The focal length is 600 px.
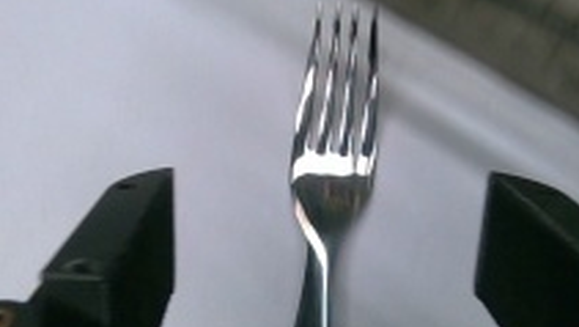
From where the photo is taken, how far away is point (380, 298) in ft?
0.521

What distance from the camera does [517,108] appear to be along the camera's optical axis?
0.587ft

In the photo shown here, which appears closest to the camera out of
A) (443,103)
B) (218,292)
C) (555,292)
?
(555,292)

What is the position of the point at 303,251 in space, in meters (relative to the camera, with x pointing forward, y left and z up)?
(0.165, -0.004, -0.024)

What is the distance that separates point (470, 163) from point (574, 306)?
0.098m

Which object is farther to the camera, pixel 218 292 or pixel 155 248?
pixel 218 292

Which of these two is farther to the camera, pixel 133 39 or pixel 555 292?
pixel 133 39

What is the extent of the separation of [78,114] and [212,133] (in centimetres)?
4.5

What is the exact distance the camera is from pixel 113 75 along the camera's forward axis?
195 millimetres

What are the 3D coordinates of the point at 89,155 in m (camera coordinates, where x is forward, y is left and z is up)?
(0.183, 0.062, 0.003)

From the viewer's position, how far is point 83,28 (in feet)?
0.668

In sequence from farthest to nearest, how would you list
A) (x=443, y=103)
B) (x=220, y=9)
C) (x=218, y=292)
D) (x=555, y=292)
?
(x=220, y=9)
(x=443, y=103)
(x=218, y=292)
(x=555, y=292)

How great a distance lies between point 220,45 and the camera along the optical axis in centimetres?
19.7

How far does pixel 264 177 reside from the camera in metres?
0.176

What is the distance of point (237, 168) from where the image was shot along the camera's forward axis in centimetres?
17.7

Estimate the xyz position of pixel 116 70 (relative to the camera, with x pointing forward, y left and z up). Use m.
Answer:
(0.195, 0.057, 0.031)

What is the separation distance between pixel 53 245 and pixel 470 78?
135 mm

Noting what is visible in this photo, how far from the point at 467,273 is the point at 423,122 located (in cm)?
4.7

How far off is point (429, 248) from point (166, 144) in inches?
3.28

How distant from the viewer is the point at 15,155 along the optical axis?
0.185m

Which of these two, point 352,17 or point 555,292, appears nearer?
point 555,292

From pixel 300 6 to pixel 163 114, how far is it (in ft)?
0.193

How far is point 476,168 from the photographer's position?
0.566ft
